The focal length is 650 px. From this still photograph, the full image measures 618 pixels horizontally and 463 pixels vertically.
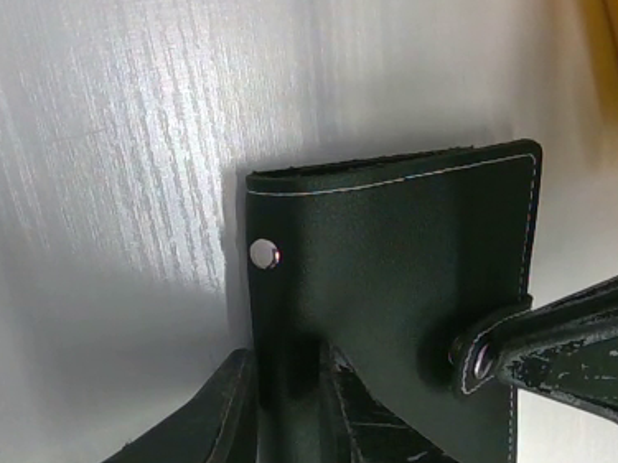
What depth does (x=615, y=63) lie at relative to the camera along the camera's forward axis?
0.206m

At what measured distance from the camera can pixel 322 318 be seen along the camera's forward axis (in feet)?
0.467

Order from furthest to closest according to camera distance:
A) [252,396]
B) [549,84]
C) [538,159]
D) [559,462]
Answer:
[559,462], [549,84], [538,159], [252,396]

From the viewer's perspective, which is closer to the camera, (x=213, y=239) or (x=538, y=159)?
(x=213, y=239)

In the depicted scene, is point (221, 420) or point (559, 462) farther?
point (559, 462)

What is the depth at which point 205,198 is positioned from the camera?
0.136 m

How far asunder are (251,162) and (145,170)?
0.078 ft

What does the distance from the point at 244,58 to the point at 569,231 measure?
0.128m

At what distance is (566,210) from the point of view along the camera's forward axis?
207 mm

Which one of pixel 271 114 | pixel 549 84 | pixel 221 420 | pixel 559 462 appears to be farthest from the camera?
pixel 559 462

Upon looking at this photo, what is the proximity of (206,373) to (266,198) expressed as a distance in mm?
43

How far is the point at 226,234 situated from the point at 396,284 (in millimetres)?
41

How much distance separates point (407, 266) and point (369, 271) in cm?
1.1

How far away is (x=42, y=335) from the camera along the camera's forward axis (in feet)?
0.399

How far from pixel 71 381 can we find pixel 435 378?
0.090 m

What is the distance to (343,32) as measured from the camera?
14.7 cm

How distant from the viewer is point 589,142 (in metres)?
0.206

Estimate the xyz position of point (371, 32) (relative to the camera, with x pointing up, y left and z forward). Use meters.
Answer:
(0.045, -0.014, 0.152)

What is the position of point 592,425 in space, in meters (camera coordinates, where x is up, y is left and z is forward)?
(-0.074, -0.108, 0.243)

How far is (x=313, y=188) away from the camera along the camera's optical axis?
13.5 cm

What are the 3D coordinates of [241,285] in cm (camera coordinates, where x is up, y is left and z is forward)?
(-1.2, 1.5, 14.5)

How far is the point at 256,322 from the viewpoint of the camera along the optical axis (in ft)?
0.466
